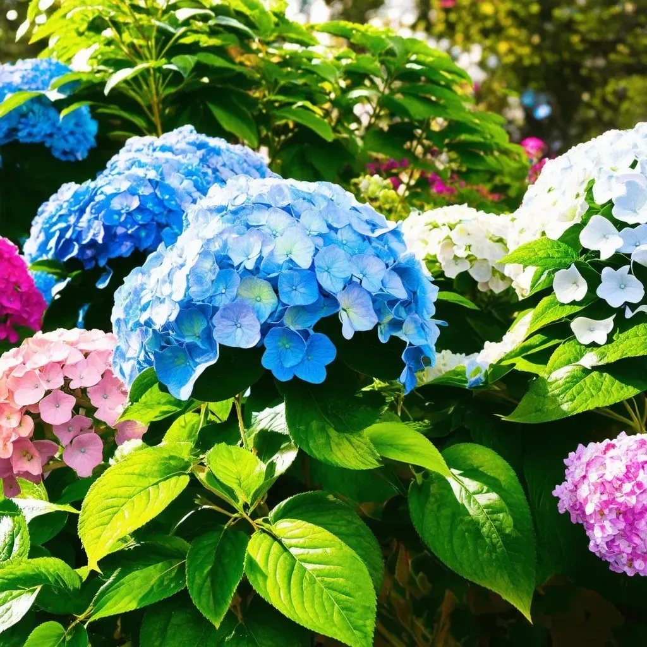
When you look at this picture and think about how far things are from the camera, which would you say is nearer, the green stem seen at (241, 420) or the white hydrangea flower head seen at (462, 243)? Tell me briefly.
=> That would be the green stem.
